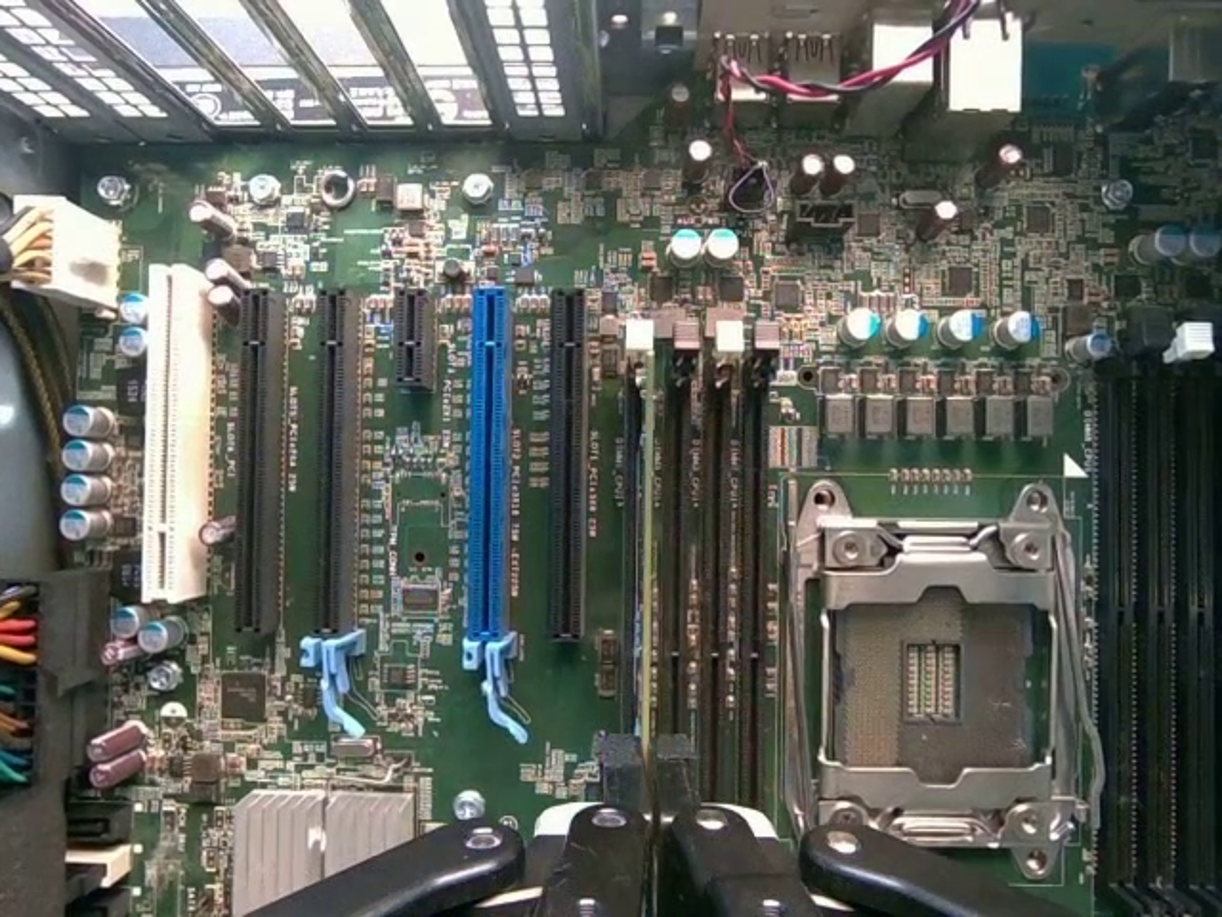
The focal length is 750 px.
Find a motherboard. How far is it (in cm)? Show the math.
Pixel: (520, 453)
Opposite edges: (69, 512), (1171, 510)
Size in pixels = √((1171 − 69)² + (512 − 510)²) = 1102 px
Real size ≈ 29.2 cm
Distance = focal length × real size ÷ size in pixels = 750 × 29.2 ÷ 1102 = 19.9 cm
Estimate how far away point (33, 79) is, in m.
0.176
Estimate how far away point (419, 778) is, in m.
0.202
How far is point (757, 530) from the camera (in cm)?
20.0
